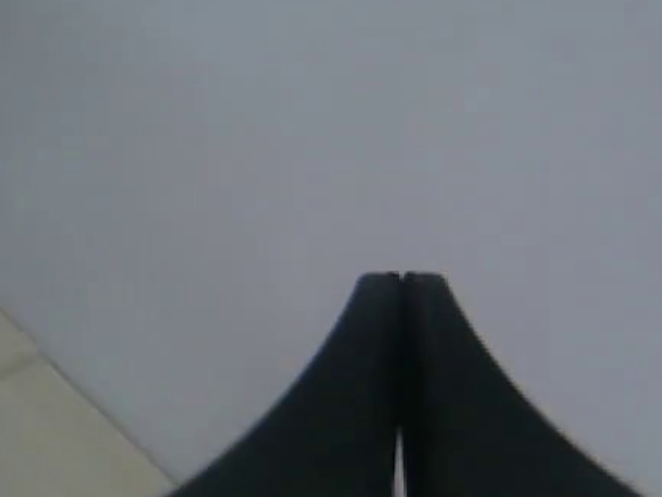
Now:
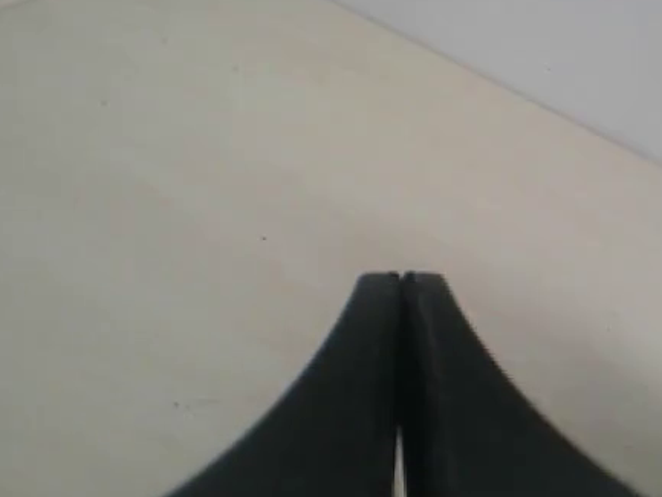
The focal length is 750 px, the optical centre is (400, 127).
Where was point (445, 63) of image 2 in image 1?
out of view
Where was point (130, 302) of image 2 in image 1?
out of view
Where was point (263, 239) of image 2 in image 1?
out of view
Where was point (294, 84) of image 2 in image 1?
out of view
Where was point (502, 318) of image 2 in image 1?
out of view
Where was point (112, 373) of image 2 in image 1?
out of view
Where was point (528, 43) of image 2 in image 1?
out of view
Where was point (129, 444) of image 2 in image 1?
out of view
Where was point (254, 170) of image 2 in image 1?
out of view
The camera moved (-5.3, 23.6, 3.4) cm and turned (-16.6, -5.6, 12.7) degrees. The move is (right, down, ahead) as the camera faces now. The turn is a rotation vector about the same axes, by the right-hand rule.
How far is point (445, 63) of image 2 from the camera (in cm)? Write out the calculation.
Same point in image 1: out of view, so can't triangulate
Depth by eye: about 67.3 cm
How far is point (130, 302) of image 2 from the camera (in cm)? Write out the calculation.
Same point in image 1: out of view, so can't triangulate
Depth by eye: about 34.6 cm
